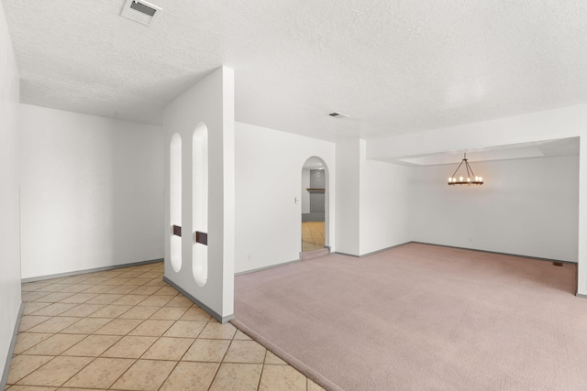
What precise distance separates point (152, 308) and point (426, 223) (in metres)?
7.56

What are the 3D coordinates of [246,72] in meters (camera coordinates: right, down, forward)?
(-0.53, -1.39, 3.00)

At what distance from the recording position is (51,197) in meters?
4.44

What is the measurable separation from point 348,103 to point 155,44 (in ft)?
8.46

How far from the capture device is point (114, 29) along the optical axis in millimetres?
2234

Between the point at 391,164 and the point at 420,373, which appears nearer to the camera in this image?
the point at 420,373

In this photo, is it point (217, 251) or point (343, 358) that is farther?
point (217, 251)

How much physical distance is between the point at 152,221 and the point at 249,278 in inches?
97.7

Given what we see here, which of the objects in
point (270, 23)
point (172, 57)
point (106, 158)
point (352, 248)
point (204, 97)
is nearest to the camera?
point (270, 23)

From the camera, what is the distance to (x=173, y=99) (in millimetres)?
3971

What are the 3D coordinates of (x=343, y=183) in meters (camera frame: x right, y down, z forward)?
(1.26, -0.30, 6.70)

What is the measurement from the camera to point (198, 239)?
3.43m

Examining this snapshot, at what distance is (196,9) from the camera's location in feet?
6.41

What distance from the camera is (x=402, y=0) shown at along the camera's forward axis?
1.84m

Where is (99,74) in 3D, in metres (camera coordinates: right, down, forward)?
(-2.26, -1.41, 3.10)

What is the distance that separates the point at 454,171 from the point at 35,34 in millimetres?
8676

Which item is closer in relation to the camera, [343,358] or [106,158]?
[343,358]

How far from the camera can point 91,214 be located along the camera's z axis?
481 centimetres

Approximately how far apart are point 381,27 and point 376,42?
225 mm

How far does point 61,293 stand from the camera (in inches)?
148

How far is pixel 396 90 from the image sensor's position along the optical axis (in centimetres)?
343

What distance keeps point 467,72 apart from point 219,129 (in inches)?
110

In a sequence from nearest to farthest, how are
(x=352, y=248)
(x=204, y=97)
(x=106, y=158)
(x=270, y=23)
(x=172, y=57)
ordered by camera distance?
(x=270, y=23), (x=172, y=57), (x=204, y=97), (x=106, y=158), (x=352, y=248)
